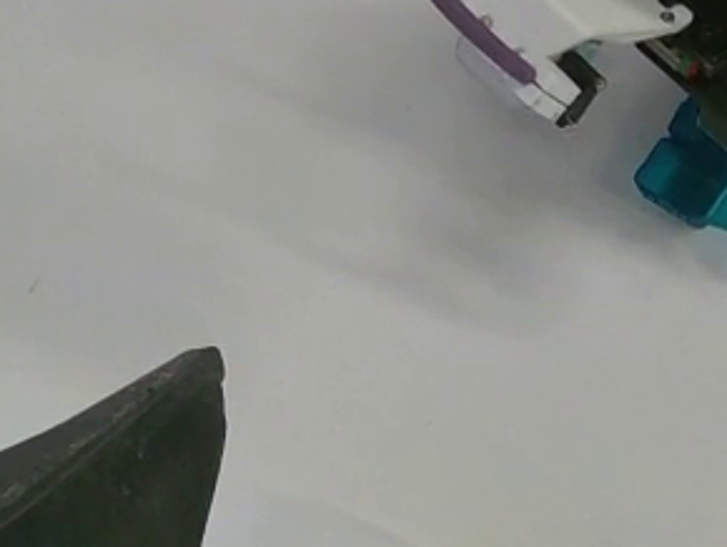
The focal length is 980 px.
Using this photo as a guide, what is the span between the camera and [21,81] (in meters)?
0.644

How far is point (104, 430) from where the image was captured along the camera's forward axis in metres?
0.114

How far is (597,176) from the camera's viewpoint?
1.558 feet

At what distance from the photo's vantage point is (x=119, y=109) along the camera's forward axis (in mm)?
606

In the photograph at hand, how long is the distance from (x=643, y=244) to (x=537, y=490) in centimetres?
12.6

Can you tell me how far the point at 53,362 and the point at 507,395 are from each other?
0.856 feet

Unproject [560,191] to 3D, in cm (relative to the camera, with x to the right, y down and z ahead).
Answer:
(9.9, -4.1, 48.1)

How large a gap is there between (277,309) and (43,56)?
0.814ft

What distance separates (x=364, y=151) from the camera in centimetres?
53.1

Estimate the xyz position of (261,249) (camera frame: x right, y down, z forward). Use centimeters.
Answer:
(-5.3, -1.3, 53.9)

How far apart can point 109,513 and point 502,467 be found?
0.359m

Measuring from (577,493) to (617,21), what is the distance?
0.700 ft

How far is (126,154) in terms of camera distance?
1.949 feet

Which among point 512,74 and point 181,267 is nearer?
point 512,74

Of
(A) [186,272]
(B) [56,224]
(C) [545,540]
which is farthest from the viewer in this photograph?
(B) [56,224]

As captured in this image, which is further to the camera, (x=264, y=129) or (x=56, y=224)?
(x=56, y=224)

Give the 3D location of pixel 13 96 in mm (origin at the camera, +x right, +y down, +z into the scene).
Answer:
(-215, -111, 643)

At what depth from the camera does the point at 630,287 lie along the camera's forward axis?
45.3 centimetres

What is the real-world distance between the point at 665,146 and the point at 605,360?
0.104 meters

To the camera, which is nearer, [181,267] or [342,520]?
[342,520]

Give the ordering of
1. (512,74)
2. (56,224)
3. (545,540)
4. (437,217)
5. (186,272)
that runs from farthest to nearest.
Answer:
(56,224), (186,272), (437,217), (545,540), (512,74)

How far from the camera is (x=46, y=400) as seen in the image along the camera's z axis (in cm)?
56.4

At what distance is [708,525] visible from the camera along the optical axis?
1.342 ft
